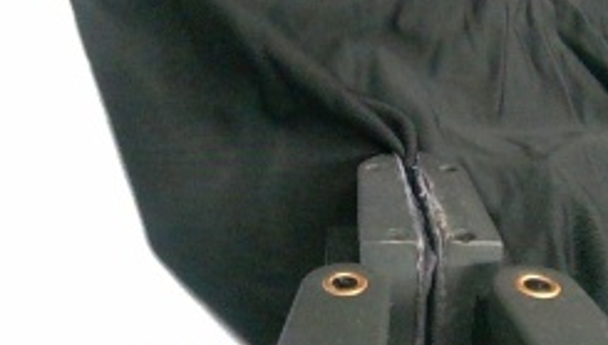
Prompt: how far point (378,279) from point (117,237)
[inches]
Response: Approximately 2.2 inches.

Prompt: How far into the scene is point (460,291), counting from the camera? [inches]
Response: 3.0 inches from the camera.

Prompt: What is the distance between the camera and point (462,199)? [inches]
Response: I'd estimate 3.5 inches.

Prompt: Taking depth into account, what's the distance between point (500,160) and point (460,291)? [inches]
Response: Approximately 2.9 inches.

